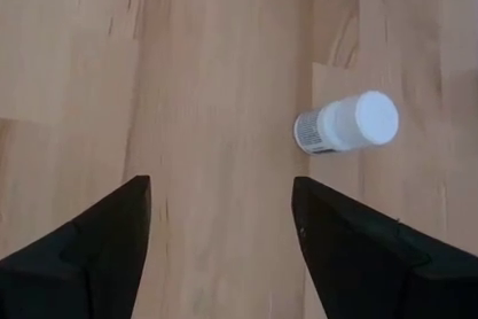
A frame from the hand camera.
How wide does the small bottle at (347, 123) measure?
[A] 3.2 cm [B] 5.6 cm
A

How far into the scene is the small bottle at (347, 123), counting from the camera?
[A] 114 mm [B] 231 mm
B

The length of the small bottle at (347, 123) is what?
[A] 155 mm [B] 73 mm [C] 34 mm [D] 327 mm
B

